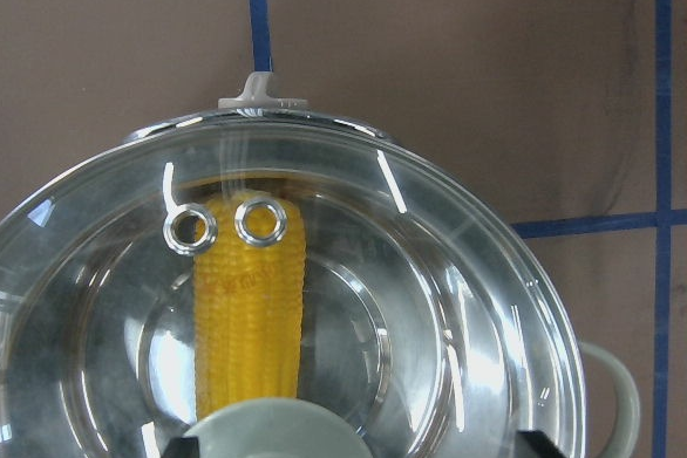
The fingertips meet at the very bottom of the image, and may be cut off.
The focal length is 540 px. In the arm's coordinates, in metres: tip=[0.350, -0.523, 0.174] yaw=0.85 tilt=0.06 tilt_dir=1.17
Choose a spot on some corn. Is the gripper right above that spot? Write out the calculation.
Corn: at (247, 287)
Spot straight below the gripper: (350, 429)
Offset right in the picture ≈ -0.036 m
Offset up in the picture ≈ 0.036 m
Picture right, in the arm's axes = (cos(yaw), sin(yaw)) = (cos(0.85), sin(0.85)) = (0.660, 0.751)
Picture up, in the arm's axes = (-sin(yaw), cos(yaw)) = (-0.751, 0.660)
Move = offset right · picture right + offset up · picture up = -0.036 · (0.660, 0.751) + 0.036 · (-0.751, 0.660) = (-0.051, -0.003) m
New position = tip + move = (0.350, -0.523) + (-0.051, -0.003) = (0.299, -0.526) m
Length of the move = √((-0.051)² + (-0.003)²) = 0.051 m
Lined up (within 0.02 m)? 0.051 ≥ 0.02, so no
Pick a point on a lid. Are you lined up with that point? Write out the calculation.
Lid: at (243, 253)
Spot straight below the gripper: (350, 429)
Offset right in the picture ≈ -0.038 m
Offset up in the picture ≈ 0.052 m
Picture right, in the arm's axes = (cos(yaw), sin(yaw)) = (cos(0.85), sin(0.85)) = (0.660, 0.751)
Picture up, in the arm's axes = (-sin(yaw), cos(yaw)) = (-0.751, 0.660)
Move = offset right · picture right + offset up · picture up = -0.038 · (0.660, 0.751) + 0.052 · (-0.751, 0.660) = (-0.064, 0.006) m
New position = tip + move = (0.350, -0.523) + (-0.064, 0.006) = (0.286, -0.517) m
Length of the move = √((-0.064)² + 0.006²) = 0.064 m
Lined up (within 0.02 m)? 0.064 ≥ 0.02, so no
